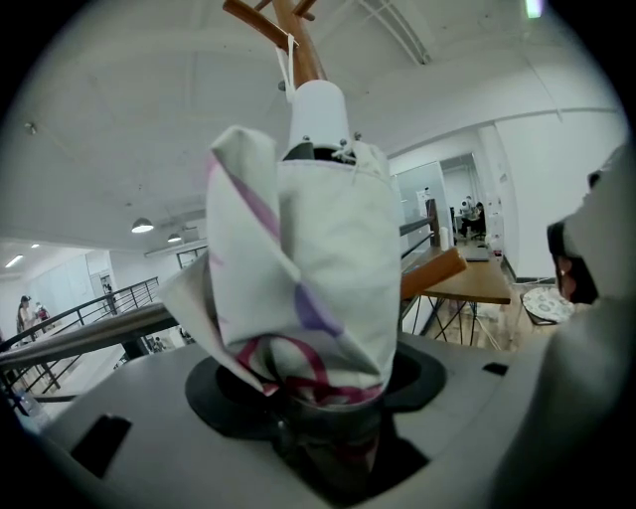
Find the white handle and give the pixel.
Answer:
[321,111]

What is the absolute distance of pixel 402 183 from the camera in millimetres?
3883

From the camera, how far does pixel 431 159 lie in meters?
3.11

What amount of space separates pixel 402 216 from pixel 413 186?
0.94m

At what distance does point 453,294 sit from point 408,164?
4397mm

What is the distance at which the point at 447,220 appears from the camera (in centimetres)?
326.1

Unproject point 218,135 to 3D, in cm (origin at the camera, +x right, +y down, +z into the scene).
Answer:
(-201.4, -239.0, 219.9)

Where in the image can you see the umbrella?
(308, 267)

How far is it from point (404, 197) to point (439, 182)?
107.9 centimetres

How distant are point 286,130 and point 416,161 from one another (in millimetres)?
3433

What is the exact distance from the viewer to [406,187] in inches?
150.97

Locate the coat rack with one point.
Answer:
(304, 45)

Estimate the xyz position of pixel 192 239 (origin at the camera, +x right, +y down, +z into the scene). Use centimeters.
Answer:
(-487.4, -59.9, 477.8)

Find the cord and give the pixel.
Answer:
[289,60]

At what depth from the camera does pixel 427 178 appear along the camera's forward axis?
3.34 meters

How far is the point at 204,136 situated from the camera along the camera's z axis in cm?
204.3

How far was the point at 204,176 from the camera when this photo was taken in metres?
3.08

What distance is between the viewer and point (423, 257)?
111.0 centimetres
